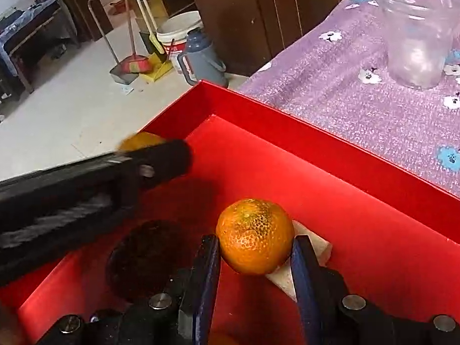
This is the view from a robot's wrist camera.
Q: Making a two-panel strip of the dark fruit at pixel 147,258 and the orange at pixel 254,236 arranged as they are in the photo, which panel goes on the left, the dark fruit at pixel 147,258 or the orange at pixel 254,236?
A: the dark fruit
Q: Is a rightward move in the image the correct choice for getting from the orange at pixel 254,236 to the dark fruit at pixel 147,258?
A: no
